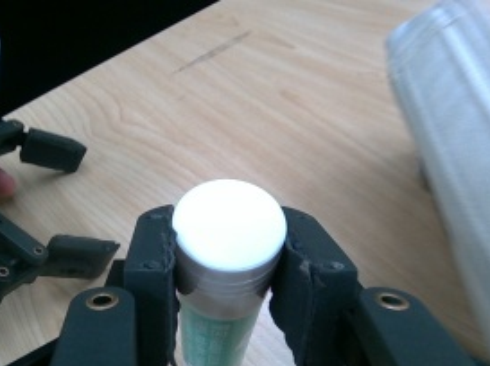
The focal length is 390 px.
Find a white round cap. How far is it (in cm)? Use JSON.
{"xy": [230, 225], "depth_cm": 9.1}
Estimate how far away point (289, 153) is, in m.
0.26
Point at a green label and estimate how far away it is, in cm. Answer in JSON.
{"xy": [214, 338], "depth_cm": 11.4}
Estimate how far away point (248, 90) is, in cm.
31.0
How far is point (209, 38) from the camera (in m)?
0.37
